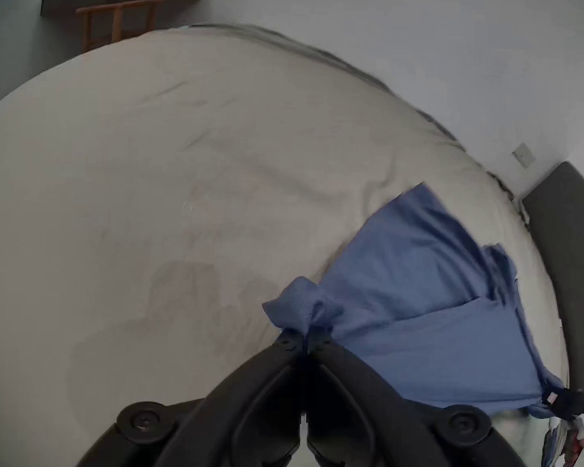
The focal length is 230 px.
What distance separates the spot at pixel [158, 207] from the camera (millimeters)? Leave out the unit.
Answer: 194
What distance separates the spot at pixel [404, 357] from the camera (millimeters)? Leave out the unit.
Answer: 190
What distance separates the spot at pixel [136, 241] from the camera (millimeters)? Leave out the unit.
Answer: 171
